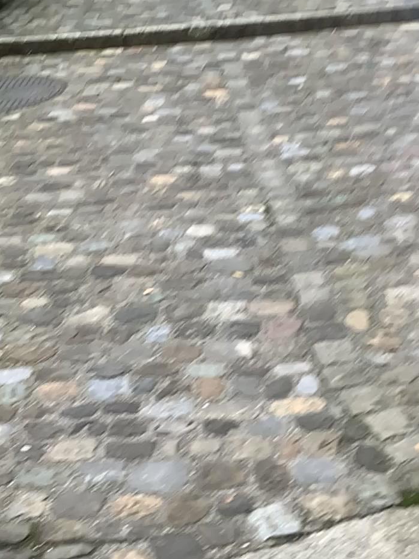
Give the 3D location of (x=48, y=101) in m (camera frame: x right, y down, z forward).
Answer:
(-0.75, -0.84, 4.60)

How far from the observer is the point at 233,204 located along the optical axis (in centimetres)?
315

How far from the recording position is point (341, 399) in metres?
2.08

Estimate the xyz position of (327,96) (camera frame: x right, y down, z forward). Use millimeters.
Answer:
(527, -809, 4239)

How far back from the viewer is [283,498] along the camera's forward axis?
178cm

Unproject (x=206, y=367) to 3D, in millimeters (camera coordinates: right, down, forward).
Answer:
(-7, 207, 2253)

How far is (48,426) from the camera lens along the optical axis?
2.07m

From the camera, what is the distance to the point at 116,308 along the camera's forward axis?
2545 millimetres

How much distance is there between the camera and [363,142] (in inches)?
142

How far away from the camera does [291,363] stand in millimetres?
2235

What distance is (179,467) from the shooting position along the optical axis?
1903 millimetres

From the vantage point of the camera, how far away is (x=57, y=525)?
1742 millimetres
